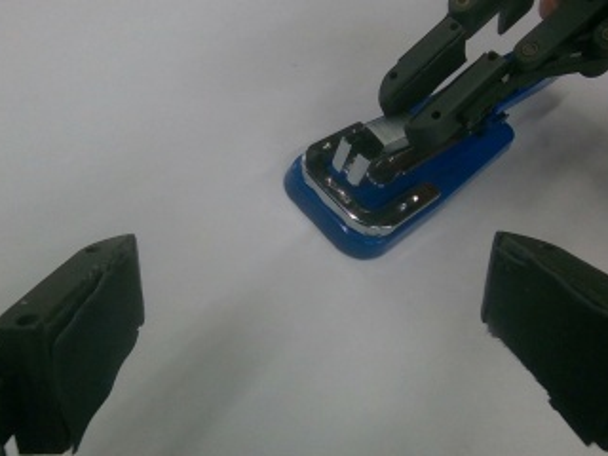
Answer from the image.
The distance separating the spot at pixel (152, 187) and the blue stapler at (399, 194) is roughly 10.7 centimeters.
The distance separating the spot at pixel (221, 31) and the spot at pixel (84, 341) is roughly 23.0 centimeters.
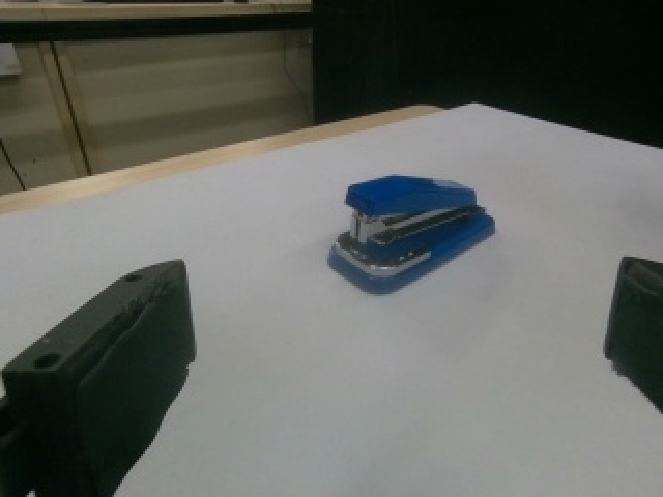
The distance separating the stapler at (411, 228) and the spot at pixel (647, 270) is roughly 22.3 centimeters.
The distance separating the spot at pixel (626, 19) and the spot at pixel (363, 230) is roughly 80.4 centimeters.
